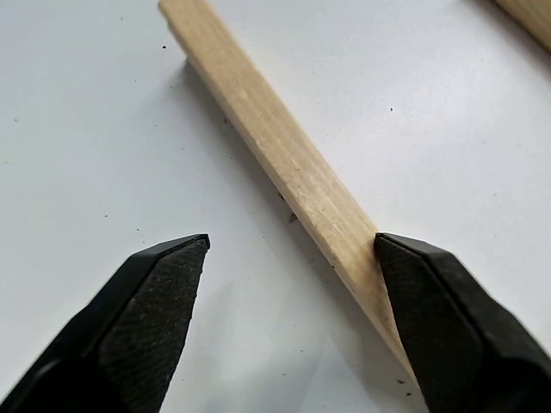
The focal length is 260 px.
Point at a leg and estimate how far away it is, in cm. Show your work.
Pixel: (283, 163)
Edges: (281, 194), (326, 162)
Size in the image = √((326 - 281)² + (194 - 162)²) = 55 px
Real size ≈ 2.3 cm
Distance = focal length · real size / size in the image = 260 · 2.3 / 55 = 10.9 cm
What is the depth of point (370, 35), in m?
0.134
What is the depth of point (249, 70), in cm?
11.8
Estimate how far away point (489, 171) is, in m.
0.117
